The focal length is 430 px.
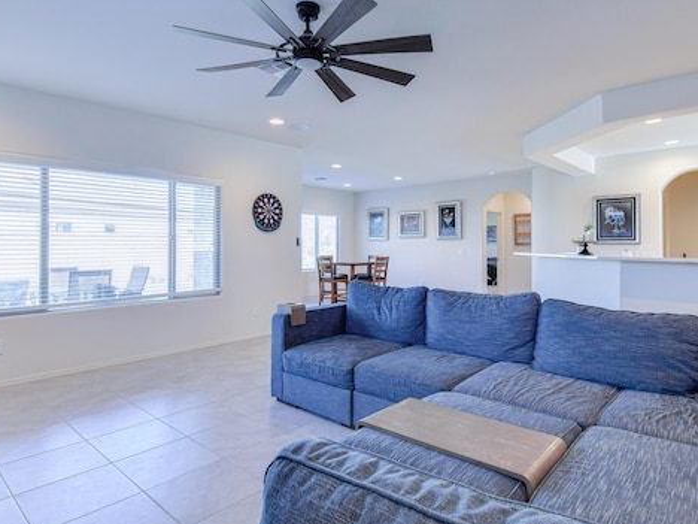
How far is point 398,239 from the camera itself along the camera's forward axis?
957cm

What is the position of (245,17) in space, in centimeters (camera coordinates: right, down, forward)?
(-59, -142, 242)

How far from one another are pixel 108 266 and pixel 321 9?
10.9 ft

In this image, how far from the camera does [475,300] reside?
292cm

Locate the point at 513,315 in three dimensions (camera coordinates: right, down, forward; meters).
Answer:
(1.05, 0.34, 2.68)

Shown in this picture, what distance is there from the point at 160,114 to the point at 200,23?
2128 mm

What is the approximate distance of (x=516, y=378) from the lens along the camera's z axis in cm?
230

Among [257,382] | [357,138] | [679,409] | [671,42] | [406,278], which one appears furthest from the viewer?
[406,278]

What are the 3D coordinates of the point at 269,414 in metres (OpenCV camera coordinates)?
(-0.55, 1.07, 3.08)

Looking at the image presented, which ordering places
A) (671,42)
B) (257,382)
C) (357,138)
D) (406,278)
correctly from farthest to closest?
(406,278), (357,138), (257,382), (671,42)

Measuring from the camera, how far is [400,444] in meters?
1.58

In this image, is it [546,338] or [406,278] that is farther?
[406,278]

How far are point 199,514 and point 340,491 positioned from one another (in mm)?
1581

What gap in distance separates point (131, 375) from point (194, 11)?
10.1ft

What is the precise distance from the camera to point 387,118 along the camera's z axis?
4.41 m

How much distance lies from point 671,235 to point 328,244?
6.62 metres

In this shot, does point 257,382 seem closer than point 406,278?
Yes

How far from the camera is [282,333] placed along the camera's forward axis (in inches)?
128

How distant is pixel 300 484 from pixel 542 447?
1.06 metres

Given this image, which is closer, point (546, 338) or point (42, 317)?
point (546, 338)

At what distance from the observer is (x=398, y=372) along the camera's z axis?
2550 mm

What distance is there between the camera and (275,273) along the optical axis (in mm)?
5631

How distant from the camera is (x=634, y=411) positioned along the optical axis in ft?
6.11
